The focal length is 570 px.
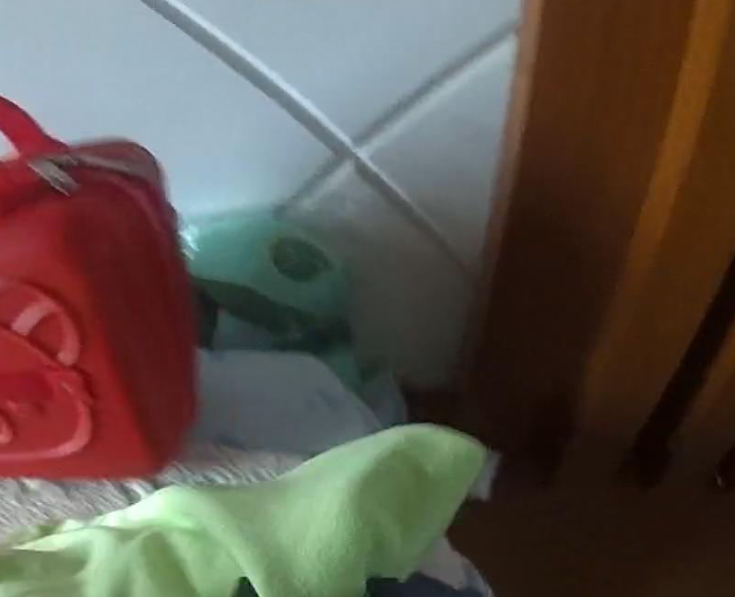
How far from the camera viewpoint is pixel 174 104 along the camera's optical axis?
0.519 meters

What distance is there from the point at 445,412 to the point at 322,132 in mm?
359

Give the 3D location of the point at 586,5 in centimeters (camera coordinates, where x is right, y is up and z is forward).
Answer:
(15.7, 22.2, 35.3)

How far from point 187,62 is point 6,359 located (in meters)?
0.332

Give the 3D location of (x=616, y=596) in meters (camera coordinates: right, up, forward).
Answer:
(0.295, -0.319, 0.540)

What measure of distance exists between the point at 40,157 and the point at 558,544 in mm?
630

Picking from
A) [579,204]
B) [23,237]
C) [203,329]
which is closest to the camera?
[23,237]

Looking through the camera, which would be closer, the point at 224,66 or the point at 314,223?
the point at 224,66

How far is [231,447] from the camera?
0.428 m

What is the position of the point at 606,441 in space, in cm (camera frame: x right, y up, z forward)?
(26.8, -14.6, 58.0)

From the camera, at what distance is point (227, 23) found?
0.471 meters

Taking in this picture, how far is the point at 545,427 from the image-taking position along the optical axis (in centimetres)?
61.8

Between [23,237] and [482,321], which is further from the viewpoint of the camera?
[482,321]

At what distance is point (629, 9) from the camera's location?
1.141 feet

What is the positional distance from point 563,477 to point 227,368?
0.409 m

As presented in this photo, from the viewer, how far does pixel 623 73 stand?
0.379 m

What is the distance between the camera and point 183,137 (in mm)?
543

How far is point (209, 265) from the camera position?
0.555 meters

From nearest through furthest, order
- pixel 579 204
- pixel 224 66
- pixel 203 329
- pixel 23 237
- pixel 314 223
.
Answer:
pixel 23 237 < pixel 579 204 < pixel 224 66 < pixel 203 329 < pixel 314 223

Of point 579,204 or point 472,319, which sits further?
point 472,319

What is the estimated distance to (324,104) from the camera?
0.528m

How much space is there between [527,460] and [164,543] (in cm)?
59.4

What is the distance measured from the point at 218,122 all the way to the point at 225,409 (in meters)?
0.283
